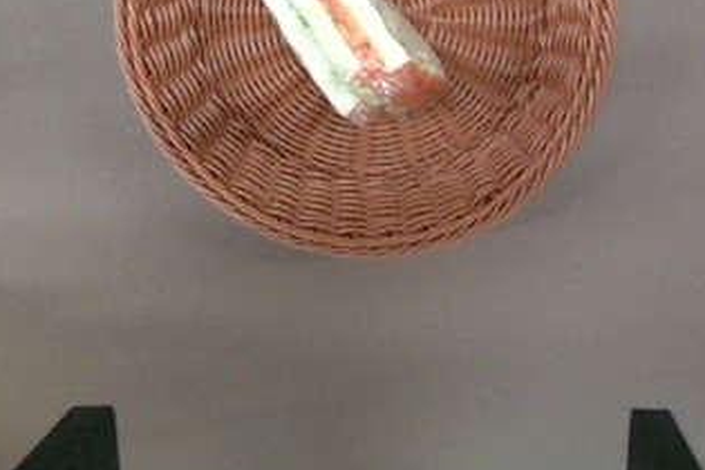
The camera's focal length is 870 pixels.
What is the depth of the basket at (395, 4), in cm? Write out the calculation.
Real size ≈ 28.9 cm
Opposite edges: (117, 4), (614, 4)
Apparent size = 614 - 117 = 497 px
Depth = focal length * real size / apparent size = 870 * 28.9 / 497 = 50.6 cm
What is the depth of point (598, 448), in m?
0.655
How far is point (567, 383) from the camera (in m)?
0.639
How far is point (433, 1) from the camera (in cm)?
54.6
